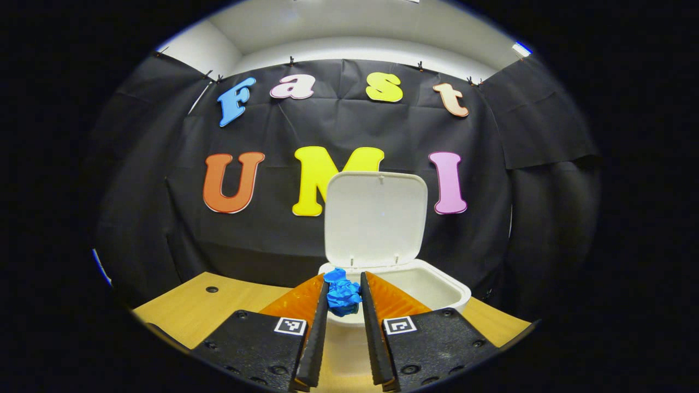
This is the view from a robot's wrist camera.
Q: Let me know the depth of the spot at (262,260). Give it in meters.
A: Close to 0.55m.
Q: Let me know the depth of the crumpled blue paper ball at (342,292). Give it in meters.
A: Close to 0.11m.
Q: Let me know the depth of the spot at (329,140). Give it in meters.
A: Close to 0.64m.
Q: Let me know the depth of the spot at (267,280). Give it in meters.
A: Close to 0.55m.
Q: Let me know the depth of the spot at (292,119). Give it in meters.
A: Close to 0.63m.
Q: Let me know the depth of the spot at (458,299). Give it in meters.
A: Close to 0.16m.
